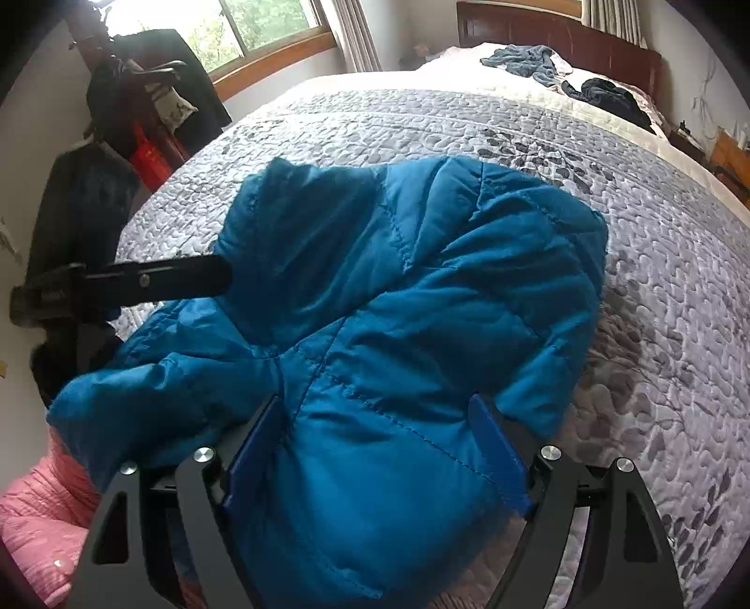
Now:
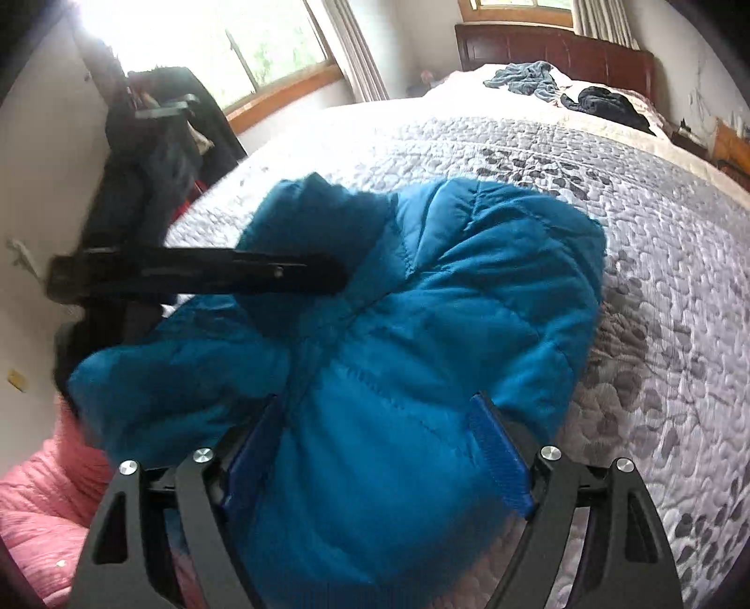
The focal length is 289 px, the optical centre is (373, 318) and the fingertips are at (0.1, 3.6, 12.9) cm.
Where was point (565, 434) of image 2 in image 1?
[560, 433]
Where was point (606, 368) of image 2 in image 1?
[601, 369]
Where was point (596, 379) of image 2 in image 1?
[592, 380]
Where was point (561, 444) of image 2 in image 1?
[558, 444]
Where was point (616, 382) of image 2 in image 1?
[610, 383]
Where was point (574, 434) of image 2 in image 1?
[568, 434]
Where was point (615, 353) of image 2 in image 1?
[611, 355]
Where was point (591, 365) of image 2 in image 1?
[588, 365]
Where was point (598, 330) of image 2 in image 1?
[596, 331]
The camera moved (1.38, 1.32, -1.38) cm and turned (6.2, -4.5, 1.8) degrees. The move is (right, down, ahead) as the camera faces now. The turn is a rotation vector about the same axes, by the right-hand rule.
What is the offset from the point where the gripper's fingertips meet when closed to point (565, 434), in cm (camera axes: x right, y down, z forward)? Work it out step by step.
Match in image 1: (560, 433)
Lens distortion: too large to triangulate
Estimated depth ≈ 14.9 cm
Right of the camera ≈ 12.7 cm
Down from the camera ≈ 7.7 cm
From the fingertips = (right, down, depth) − fingertips = (12.7, 7.7, 14.9) − (0.1, 3.6, 12.9) = (12.6, 4.1, 2.0) cm
Between the fingers? no
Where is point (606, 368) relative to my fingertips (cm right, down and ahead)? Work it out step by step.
Match in image 1: (601, 369)
Lens distortion: too large to triangulate
Estimated depth ≈ 15.9 cm
Right of the camera ≈ 17.1 cm
Down from the camera ≈ 3.7 cm
From the fingertips = (right, down, depth) − fingertips = (17.1, 3.7, 15.9) − (0.1, 3.6, 12.9) = (17.0, 0.1, 3.0) cm
Between the fingers? no
